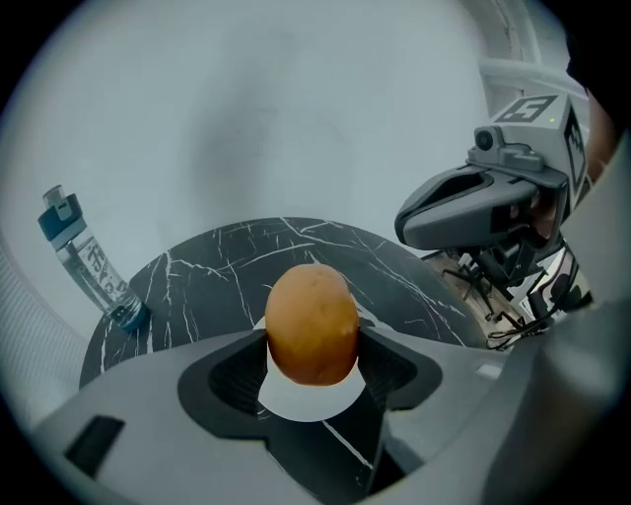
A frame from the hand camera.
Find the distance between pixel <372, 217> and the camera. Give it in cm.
65.5 cm
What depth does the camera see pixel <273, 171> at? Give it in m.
0.457 m
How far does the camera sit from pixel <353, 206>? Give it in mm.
600 mm
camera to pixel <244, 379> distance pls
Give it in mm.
69 mm
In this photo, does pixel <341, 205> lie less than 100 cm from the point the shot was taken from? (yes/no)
yes
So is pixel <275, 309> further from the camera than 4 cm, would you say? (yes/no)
yes
